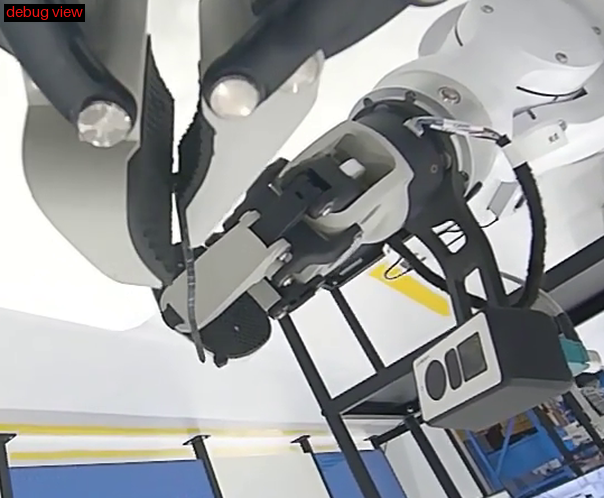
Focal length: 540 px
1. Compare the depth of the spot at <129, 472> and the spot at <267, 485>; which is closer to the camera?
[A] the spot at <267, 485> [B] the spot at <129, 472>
B
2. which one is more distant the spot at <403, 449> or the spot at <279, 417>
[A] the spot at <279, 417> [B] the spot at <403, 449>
B
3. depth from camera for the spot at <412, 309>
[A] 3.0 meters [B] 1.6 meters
A
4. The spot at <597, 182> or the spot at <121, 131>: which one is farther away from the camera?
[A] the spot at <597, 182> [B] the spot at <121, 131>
A
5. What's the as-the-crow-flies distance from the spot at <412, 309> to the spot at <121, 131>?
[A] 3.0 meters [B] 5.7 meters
A
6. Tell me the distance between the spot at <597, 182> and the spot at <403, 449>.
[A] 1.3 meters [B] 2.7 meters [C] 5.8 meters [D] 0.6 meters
B
